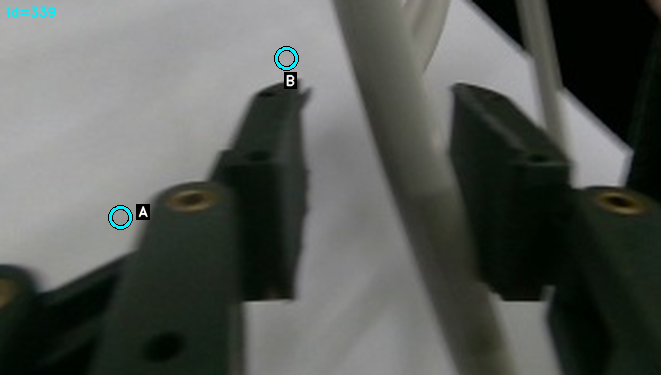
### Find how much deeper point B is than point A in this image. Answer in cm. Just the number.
8.6

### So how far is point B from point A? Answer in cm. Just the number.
12.9

